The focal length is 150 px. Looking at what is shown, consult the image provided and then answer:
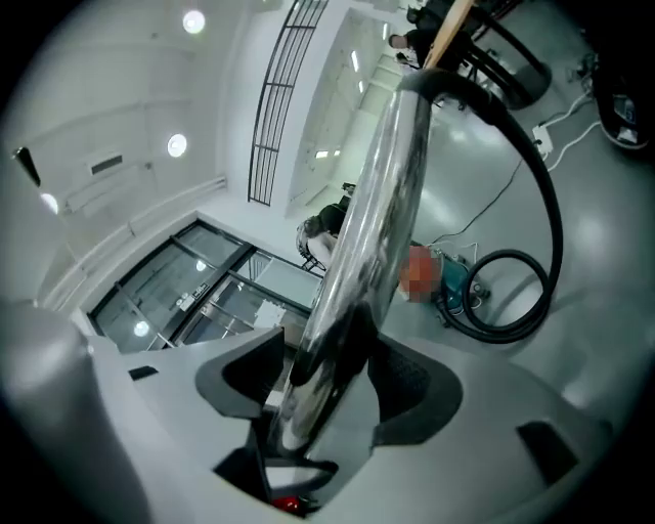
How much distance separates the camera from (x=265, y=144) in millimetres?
3267

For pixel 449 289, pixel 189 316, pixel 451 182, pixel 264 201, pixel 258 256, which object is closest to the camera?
pixel 449 289

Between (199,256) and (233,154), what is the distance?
3018mm

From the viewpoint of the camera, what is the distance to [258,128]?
3.02 metres

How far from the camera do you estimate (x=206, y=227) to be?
3.69 metres

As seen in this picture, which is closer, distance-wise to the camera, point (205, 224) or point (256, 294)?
point (256, 294)

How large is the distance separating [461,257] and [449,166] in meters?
1.26

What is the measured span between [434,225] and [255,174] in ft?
14.40

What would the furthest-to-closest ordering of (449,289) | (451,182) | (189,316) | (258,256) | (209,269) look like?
(258,256) → (209,269) → (189,316) → (451,182) → (449,289)

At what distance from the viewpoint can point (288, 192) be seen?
3863 mm

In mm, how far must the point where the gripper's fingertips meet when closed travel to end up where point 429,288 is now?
792

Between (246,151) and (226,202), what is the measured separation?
1.55 m

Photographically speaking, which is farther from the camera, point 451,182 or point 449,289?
point 451,182

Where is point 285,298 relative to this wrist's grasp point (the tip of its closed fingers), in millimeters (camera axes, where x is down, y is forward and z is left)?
(756, 2804, 743)

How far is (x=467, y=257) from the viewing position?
0.83 meters

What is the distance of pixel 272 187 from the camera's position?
153.85 inches

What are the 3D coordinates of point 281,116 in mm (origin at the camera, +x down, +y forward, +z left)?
(-3226, 2757, 952)

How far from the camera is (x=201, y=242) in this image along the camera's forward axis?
132.57 inches

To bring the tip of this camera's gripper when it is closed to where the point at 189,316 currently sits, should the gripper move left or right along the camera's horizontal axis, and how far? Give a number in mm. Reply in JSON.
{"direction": "left", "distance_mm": 2269}

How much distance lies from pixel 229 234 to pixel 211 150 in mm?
2627

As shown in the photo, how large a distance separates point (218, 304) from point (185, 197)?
3.10 metres

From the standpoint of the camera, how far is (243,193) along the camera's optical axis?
14.228ft

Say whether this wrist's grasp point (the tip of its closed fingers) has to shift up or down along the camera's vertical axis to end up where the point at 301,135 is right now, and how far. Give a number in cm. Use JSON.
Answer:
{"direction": "up", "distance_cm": 272.9}

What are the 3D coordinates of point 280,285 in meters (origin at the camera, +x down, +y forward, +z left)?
(0.601, 3.198, 0.906)

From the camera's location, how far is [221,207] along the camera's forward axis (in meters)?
3.82

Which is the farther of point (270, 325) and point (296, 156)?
point (296, 156)

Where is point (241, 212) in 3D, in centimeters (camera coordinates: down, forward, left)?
(-123.2, 391.3, 228.5)
